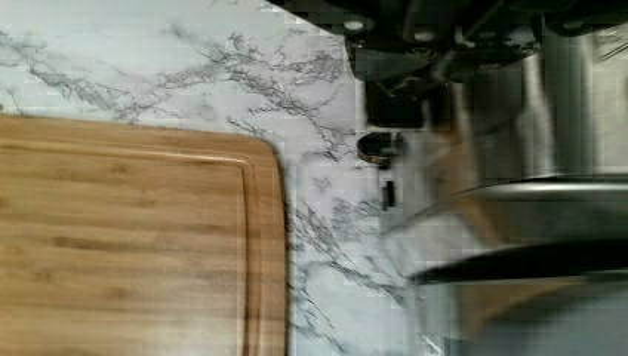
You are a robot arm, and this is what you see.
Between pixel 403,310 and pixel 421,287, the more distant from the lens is pixel 403,310.
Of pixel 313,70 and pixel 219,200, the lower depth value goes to pixel 219,200.
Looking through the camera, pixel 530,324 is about 0.109 metres away.
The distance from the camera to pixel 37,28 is 0.357 metres.
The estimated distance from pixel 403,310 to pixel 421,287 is 0.070 metres.
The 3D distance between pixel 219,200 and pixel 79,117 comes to 0.128 metres.
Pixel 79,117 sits 0.340 metres from the camera.
